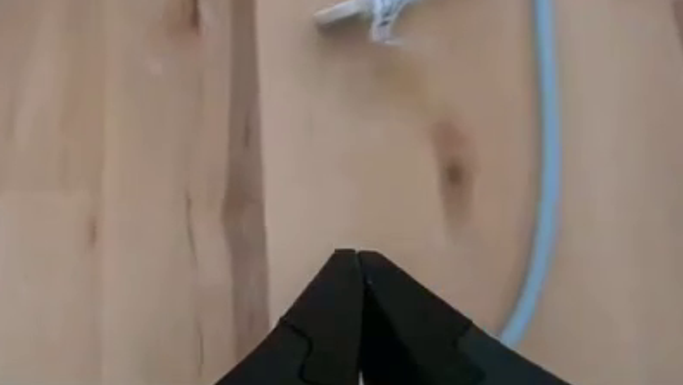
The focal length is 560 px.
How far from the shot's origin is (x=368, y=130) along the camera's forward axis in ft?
0.508

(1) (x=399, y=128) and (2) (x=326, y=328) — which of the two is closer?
(2) (x=326, y=328)

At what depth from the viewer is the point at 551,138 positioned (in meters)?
0.154

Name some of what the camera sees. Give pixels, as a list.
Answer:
- pale blue USB cable (549, 128)

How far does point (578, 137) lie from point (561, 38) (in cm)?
2.9

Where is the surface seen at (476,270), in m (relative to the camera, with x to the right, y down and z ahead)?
(0.035, 0.020, 0.148)

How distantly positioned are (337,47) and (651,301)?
10.7cm

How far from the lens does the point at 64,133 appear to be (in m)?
0.154

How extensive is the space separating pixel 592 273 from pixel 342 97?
0.081m

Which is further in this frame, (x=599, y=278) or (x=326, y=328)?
(x=599, y=278)

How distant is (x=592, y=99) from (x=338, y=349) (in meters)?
0.122

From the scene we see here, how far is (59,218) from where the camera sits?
14.9 cm

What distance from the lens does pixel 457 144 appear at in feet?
0.507

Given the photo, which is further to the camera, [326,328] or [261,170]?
[261,170]

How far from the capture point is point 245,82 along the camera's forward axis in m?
0.158

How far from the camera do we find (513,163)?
154mm

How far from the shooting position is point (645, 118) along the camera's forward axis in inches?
6.15

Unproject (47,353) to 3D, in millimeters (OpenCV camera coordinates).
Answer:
(-77, 42, 143)
